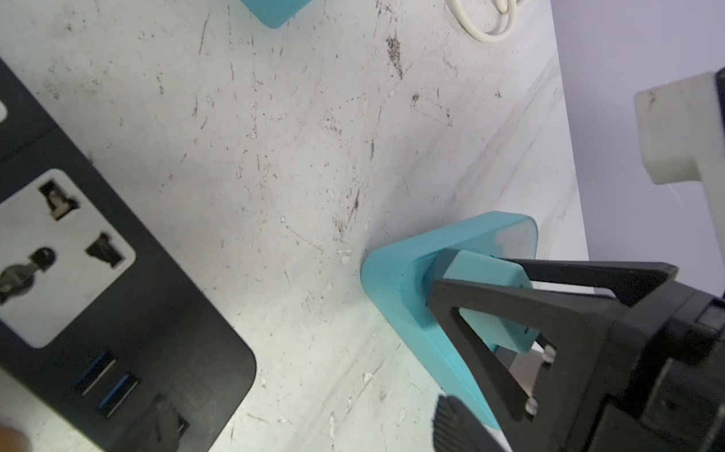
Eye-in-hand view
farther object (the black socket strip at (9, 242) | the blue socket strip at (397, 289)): The blue socket strip.
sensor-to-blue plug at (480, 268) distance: 21cm.
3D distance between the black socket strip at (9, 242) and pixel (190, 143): 8cm.
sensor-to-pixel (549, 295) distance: 16cm.
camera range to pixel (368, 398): 23cm.
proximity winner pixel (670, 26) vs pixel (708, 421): Pixel (708, 421).
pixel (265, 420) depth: 18cm.
